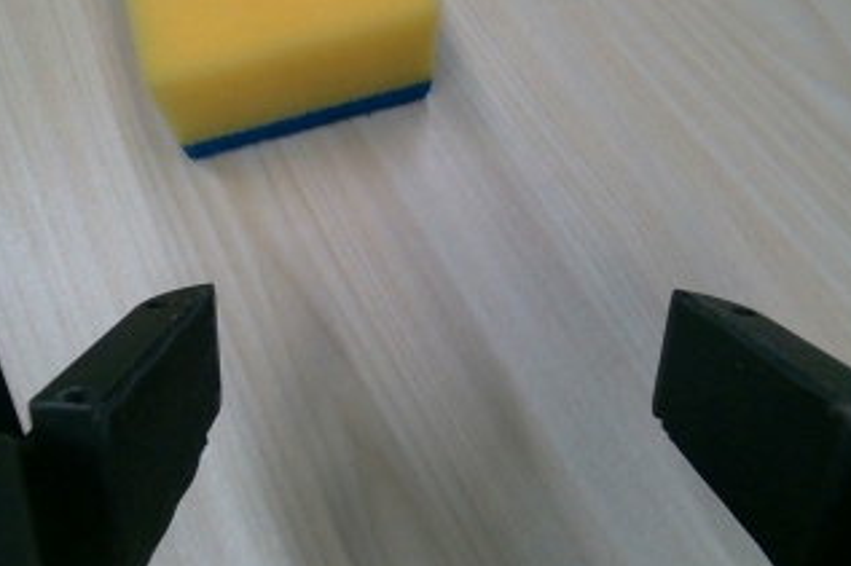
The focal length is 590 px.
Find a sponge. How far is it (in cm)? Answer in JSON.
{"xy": [275, 33], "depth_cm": 13.0}
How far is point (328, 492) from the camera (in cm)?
13.3
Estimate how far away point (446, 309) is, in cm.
14.6
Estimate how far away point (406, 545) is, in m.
0.130
